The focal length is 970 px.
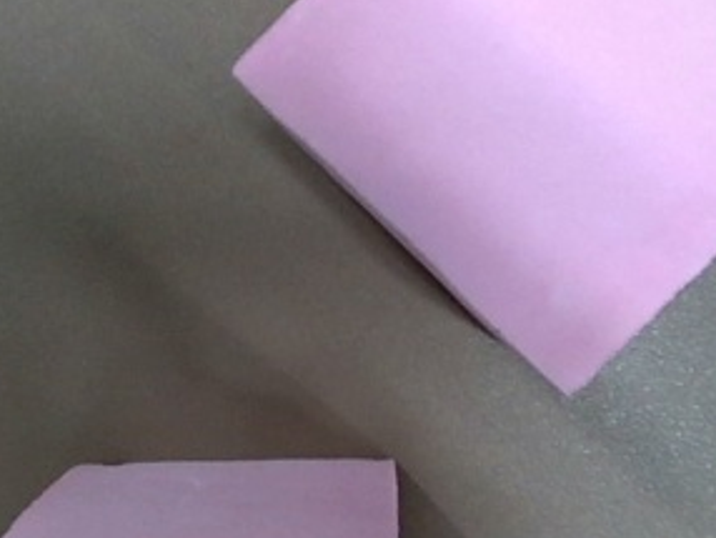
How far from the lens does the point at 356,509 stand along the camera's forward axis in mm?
150

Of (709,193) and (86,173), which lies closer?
(709,193)

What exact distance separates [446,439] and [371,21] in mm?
90

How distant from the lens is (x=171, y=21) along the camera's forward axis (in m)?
0.186

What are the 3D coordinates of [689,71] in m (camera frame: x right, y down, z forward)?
(0.042, -0.025, 0.128)

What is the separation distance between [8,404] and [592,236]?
0.121m

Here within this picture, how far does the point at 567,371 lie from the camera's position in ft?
0.427

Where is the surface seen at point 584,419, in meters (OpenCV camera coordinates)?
(0.042, 0.028, 0.188)

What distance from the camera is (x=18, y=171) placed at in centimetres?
18.7

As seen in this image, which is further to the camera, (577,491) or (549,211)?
(577,491)

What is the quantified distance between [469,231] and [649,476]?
0.275 ft

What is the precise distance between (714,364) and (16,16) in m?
0.150

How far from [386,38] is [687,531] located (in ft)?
0.379

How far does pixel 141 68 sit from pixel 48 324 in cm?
5.4

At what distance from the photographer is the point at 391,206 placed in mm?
130

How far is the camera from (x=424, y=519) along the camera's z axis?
18.9 cm

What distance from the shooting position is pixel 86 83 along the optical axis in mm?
187

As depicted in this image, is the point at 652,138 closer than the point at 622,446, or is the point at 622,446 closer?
the point at 652,138

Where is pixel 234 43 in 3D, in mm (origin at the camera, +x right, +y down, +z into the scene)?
(-24, -44, 186)

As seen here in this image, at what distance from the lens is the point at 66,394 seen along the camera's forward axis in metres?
0.189

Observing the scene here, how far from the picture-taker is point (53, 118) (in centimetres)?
18.7
